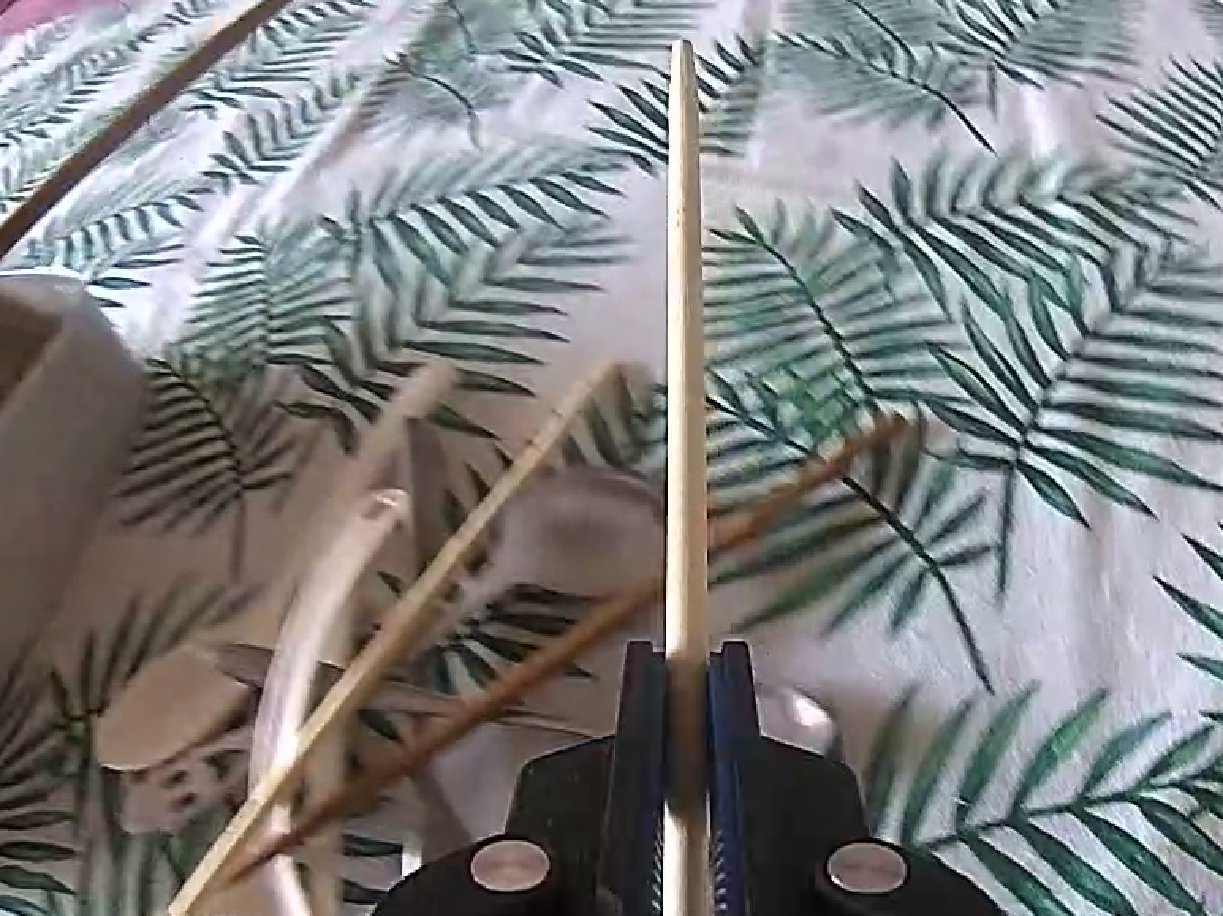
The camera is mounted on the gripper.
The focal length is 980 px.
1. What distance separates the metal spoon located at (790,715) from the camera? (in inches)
8.3 inches
